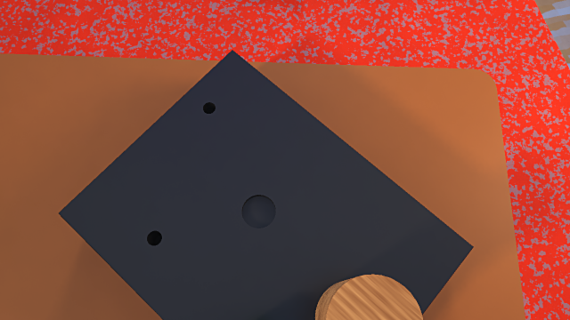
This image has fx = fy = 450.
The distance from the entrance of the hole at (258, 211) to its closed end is 0.4 cm.
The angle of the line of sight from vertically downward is 17°.
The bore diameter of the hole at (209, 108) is 0.8 cm.
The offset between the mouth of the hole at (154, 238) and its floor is 1.7 cm.
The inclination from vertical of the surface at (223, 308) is 90°.
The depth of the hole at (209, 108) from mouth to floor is 0.9 cm.
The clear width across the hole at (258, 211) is 2.0 cm.
